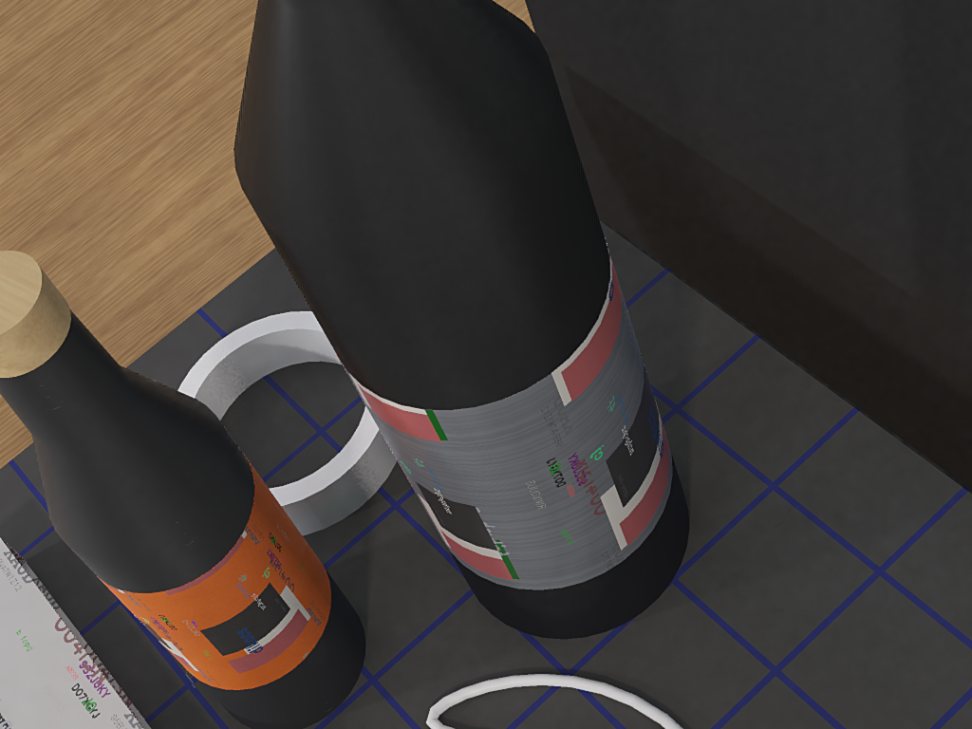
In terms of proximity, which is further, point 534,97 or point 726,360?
point 726,360

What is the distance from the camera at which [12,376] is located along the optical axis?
1.438 feet

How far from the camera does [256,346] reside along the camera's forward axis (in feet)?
2.24

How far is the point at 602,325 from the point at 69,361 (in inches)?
5.95

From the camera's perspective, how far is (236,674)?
55.8 cm

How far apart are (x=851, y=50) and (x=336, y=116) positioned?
248 millimetres

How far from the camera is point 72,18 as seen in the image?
6.098ft

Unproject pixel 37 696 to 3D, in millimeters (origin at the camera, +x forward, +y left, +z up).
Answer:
(607, 166, -123)

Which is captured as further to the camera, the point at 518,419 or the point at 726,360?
the point at 726,360

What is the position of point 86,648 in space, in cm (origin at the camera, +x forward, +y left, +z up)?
(64.1, 15.6, -11.1)

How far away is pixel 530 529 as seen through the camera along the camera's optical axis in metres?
0.53

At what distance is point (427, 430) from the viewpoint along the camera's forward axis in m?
0.48

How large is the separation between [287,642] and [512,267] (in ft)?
0.62

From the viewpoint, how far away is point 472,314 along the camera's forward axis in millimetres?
435

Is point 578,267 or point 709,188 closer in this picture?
point 578,267

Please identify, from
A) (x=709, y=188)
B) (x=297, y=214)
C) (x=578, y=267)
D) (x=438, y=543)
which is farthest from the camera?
(x=709, y=188)

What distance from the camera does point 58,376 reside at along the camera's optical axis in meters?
0.45

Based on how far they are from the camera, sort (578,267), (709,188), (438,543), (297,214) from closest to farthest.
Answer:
1. (297,214)
2. (578,267)
3. (438,543)
4. (709,188)

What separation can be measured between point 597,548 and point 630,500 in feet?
0.07

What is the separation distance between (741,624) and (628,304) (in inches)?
5.96

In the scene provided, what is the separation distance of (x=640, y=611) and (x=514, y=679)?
0.168ft

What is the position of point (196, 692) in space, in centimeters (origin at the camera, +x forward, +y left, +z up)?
(61.9, 10.9, -12.4)

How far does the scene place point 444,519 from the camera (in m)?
0.54
